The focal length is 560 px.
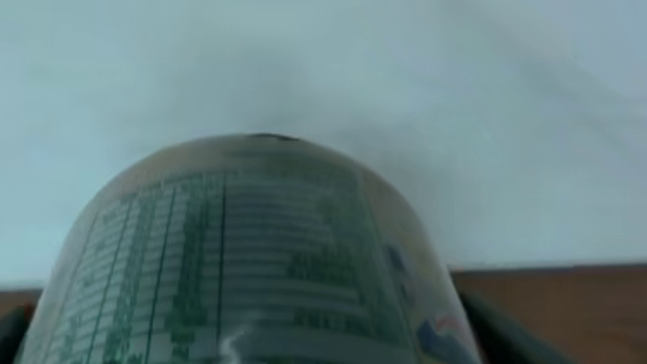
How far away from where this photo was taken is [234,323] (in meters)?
0.063

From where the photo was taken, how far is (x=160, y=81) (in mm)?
261

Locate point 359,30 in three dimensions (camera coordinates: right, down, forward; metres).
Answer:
(0.016, -0.070, 0.257)

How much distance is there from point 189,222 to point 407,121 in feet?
0.788

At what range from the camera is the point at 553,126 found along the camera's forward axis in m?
0.322

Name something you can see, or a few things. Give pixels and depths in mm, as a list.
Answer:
- bottle (236, 296): 66 mm

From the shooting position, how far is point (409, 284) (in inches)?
3.12

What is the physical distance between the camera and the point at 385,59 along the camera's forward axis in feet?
0.890

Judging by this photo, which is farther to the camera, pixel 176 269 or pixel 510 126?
pixel 510 126

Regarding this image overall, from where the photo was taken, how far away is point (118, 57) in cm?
24.8

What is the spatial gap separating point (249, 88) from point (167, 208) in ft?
0.663

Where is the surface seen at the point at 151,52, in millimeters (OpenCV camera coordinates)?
(-80, -60, 248)

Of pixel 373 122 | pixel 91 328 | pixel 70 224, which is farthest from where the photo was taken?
pixel 70 224

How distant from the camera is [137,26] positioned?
237 millimetres

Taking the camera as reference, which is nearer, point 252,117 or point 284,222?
point 284,222

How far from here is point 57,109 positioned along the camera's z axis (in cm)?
26.3

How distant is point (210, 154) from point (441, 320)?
4.1 centimetres
